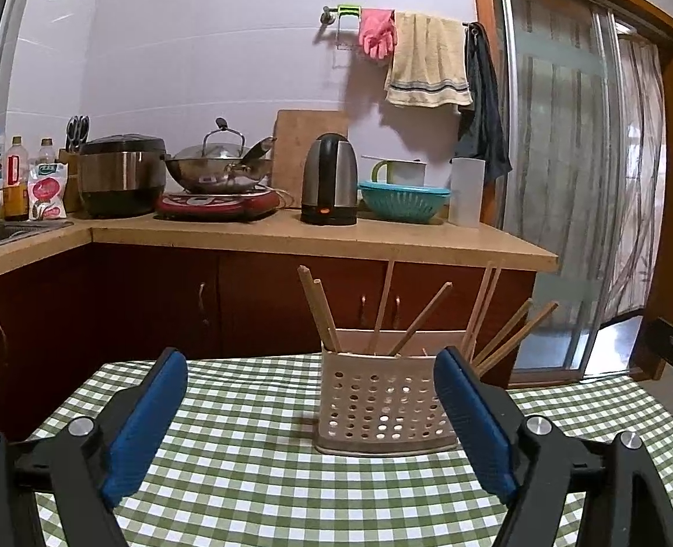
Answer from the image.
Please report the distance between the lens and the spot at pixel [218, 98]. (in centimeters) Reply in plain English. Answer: The estimated depth of the spot at pixel [218, 98] from the camera is 118.3cm.
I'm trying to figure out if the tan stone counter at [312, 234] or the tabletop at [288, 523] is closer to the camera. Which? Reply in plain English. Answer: Of the tabletop at [288, 523] and the tan stone counter at [312, 234], the one nearer the lens is the tabletop.
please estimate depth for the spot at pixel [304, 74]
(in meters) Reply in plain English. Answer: The camera sees the spot at pixel [304, 74] at a depth of 1.159m.
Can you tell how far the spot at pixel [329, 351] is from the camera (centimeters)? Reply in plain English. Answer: The distance from the camera to the spot at pixel [329, 351] is 36.3cm.
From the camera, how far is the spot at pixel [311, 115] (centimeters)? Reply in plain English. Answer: From the lens, the spot at pixel [311, 115] is about 117.9cm away.
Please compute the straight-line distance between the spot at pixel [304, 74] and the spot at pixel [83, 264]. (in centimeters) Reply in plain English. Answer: The estimated distance from the spot at pixel [83, 264] to the spot at pixel [304, 74] is 97.4cm.
